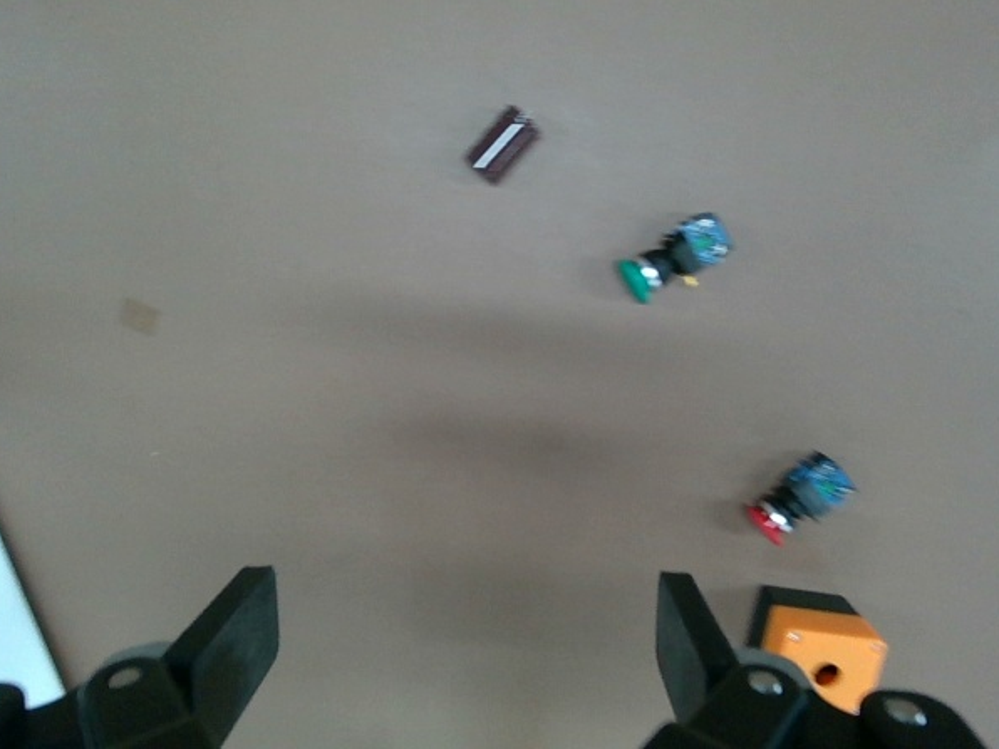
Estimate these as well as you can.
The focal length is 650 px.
If a horizontal line sweeps down the photo from its top edge, which would it touch first, the orange block located at x=822, y=649 or the red-capped button located at x=800, y=498?
Options: the orange block | the red-capped button
the red-capped button
If the photo is cropped starting at the upper edge, would the red-capped button located at x=800, y=498 be removed before the green-capped button located at x=676, y=260?
Options: no | yes
no
